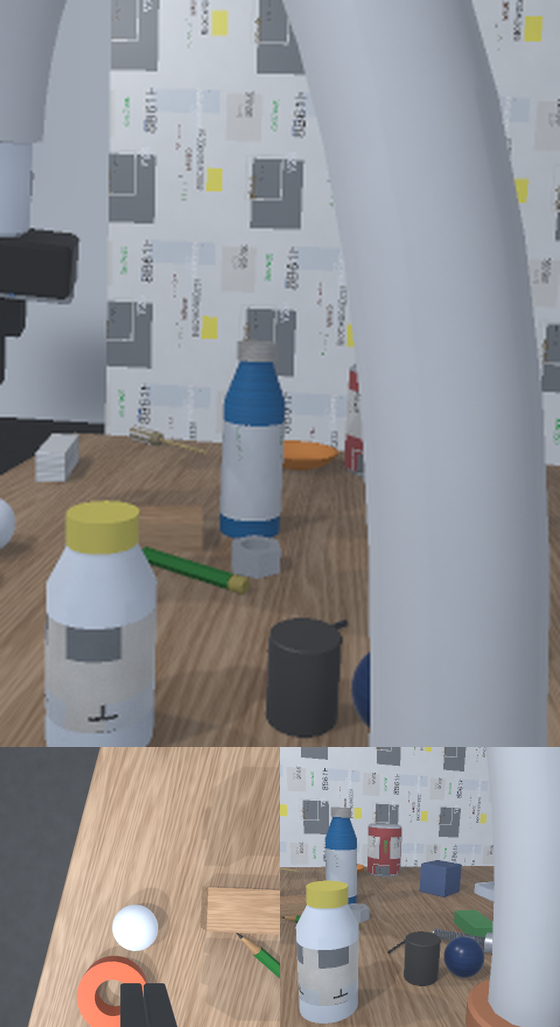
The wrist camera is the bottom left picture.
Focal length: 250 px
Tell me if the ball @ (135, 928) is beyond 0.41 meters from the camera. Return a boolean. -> False
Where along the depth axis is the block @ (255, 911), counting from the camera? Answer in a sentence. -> Judging by eye, the block @ (255, 911) is 0.220 meters from the camera.
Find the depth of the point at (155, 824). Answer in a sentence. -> Relative to the camera, the point at (155, 824) sits at a depth of 0.242 meters.
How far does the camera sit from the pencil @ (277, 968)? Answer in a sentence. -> From where the picture was taken, the pencil @ (277, 968) is about 0.232 meters away.
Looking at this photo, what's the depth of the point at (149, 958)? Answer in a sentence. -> The distance between the lens and the point at (149, 958) is 0.241 meters.
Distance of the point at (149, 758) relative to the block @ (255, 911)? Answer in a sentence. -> In the real scene, the block @ (255, 911) and the point at (149, 758) are separated by 0.168 meters, point to point.
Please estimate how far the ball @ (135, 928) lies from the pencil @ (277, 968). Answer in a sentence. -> Taking depth into account, the ball @ (135, 928) and the pencil @ (277, 968) are 0.133 meters apart.
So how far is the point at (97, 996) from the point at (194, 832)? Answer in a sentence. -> The vector from the point at (97, 996) to the point at (194, 832) has a length of 0.178 meters.
